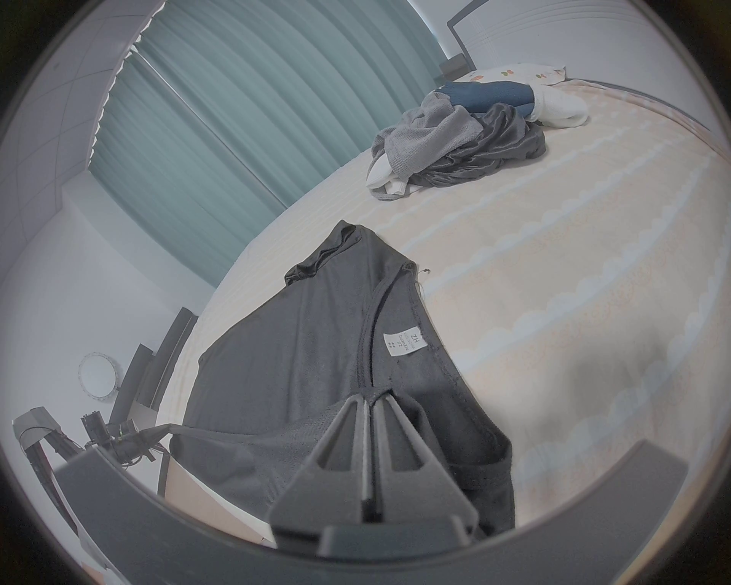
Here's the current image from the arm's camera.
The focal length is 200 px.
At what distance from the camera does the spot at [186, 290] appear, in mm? approximately 1908 millimetres
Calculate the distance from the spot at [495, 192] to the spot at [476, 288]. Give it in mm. approximately 146 millimetres
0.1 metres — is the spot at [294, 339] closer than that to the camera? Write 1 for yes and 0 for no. 0
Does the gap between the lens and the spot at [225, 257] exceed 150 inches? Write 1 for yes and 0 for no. 0
